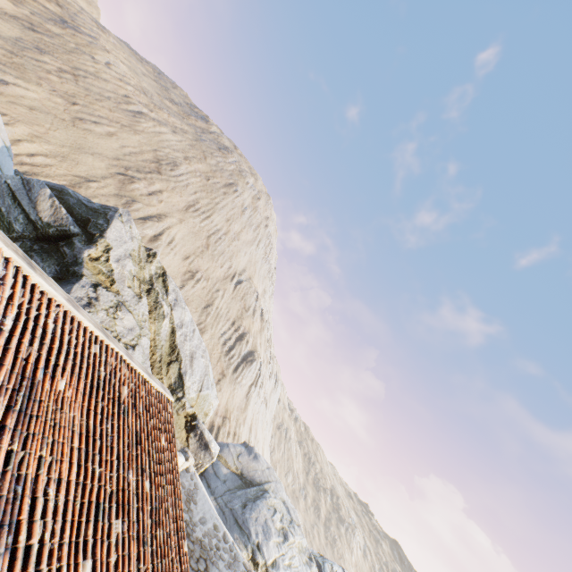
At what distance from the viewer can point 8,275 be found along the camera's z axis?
12.8ft

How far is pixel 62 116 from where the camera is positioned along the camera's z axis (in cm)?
3017

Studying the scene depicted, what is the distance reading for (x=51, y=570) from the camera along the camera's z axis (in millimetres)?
3203

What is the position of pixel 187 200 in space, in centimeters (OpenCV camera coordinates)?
(-1560, -1349, 4519)

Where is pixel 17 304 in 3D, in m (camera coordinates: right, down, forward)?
(-3.74, 0.26, 3.98)

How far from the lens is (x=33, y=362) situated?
3887mm

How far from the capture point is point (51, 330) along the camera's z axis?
4.52 meters

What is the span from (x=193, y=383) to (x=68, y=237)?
9542 mm

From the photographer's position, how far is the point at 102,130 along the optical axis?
113ft

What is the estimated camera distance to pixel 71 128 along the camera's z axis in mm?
30484

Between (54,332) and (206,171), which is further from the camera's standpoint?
(206,171)

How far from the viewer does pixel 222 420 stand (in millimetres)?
33969

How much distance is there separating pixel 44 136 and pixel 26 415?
34.1 metres

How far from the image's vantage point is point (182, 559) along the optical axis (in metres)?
6.39

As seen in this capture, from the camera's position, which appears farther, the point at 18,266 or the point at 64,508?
the point at 18,266

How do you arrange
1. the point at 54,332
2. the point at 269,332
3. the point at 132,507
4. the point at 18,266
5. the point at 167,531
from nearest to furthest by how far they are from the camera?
the point at 18,266 < the point at 54,332 < the point at 132,507 < the point at 167,531 < the point at 269,332

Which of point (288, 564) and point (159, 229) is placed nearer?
point (288, 564)

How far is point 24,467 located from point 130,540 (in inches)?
105

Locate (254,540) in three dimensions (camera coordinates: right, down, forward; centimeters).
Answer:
(-149, 1196, 1345)

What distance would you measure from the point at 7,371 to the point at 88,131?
39.5 metres

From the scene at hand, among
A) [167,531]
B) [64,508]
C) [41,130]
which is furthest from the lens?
[41,130]

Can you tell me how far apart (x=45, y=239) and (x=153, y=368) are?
7775 mm

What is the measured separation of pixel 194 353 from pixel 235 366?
2568cm
